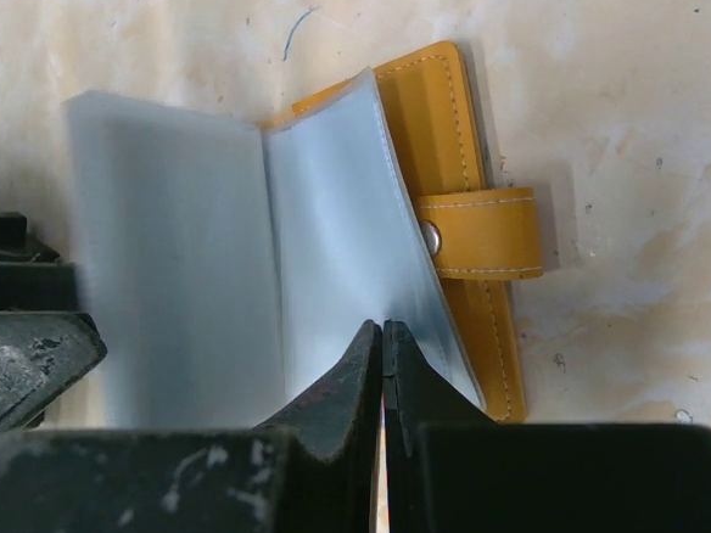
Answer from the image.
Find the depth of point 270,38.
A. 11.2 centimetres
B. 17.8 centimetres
B.
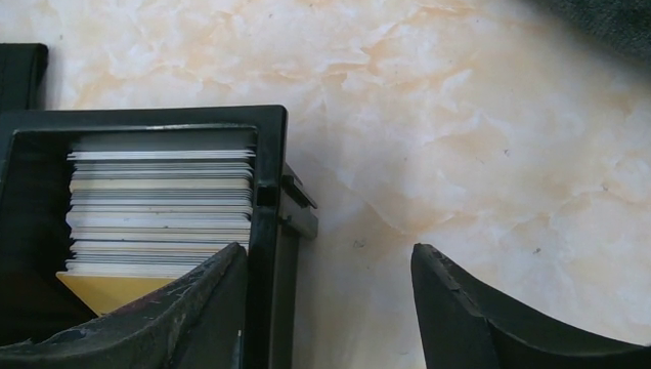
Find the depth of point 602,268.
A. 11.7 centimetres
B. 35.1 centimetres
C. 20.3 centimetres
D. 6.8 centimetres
C.
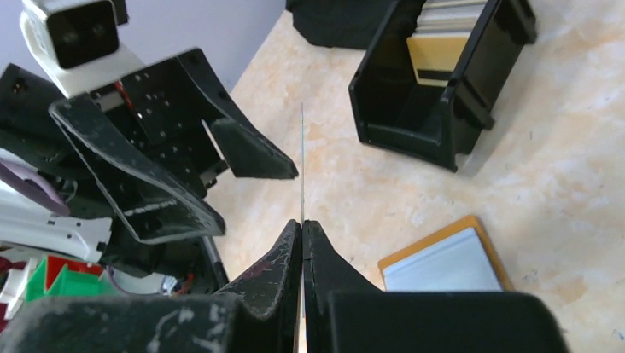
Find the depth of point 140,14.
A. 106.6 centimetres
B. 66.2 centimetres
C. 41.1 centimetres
B.
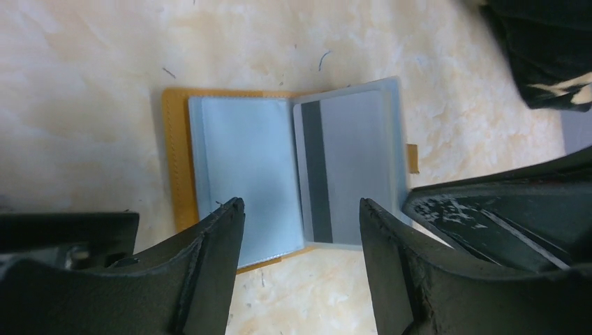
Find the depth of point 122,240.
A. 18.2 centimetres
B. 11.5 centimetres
B.
